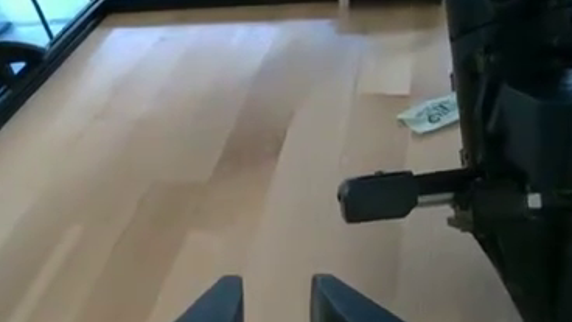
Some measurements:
farthest of the point at <474, 21> and the point at <42, 126> - The point at <42, 126>.
sensor-to-point at <468, 238> distance - 32.2 centimetres.
the point at <56, 305>/the point at <350, 159> farther from lens - The point at <350, 159>.
range to the point at <443, 299> - 28.8 centimetres.
the point at <350, 159> to the point at <443, 299> straight line - 13.5 centimetres.
the point at <146, 277> camera range - 31.3 centimetres.
